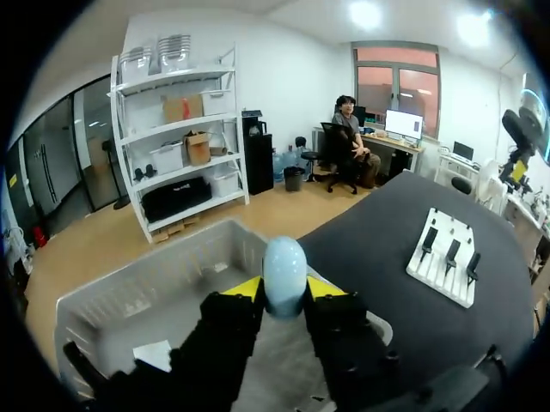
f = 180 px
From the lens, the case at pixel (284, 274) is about 92 mm away.
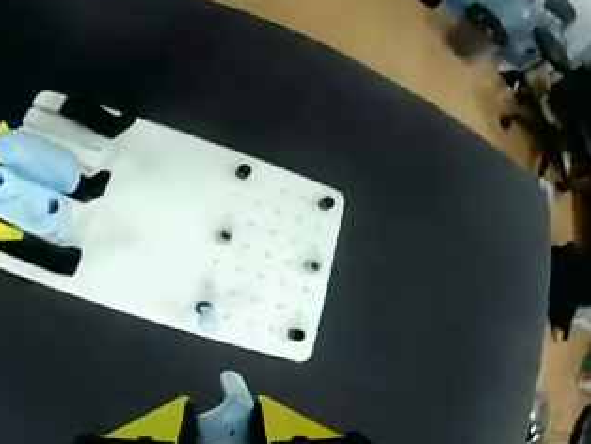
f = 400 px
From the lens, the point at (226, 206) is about 329 mm away.
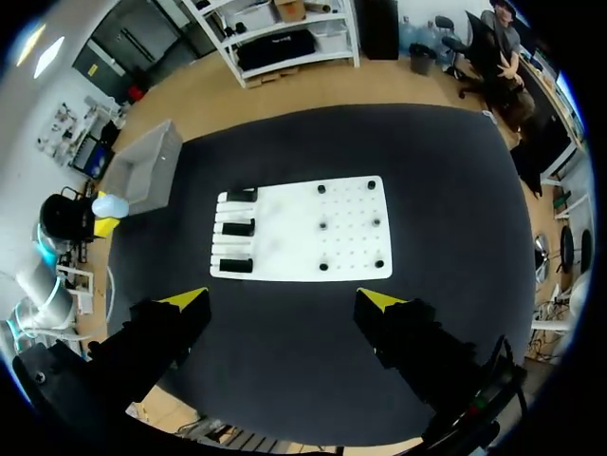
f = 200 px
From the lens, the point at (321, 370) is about 242 mm away.
